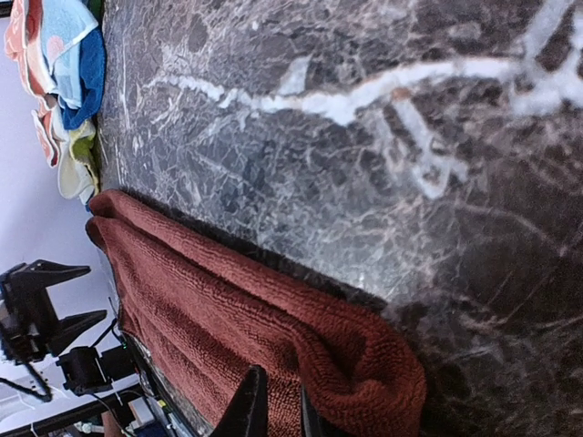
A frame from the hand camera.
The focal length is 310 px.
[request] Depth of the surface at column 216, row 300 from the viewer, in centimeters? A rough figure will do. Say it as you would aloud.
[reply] twelve centimetres
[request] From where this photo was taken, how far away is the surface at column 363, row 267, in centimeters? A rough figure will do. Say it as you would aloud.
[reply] seven centimetres
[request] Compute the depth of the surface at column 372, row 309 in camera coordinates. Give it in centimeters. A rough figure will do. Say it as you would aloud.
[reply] seven centimetres
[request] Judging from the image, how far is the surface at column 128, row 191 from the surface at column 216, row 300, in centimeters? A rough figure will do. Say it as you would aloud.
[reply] sixteen centimetres
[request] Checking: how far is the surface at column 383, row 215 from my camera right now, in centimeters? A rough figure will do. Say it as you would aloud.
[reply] seven centimetres
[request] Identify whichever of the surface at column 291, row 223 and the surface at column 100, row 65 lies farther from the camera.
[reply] the surface at column 100, row 65
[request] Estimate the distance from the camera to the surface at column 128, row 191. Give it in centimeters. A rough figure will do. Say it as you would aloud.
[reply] twenty-three centimetres
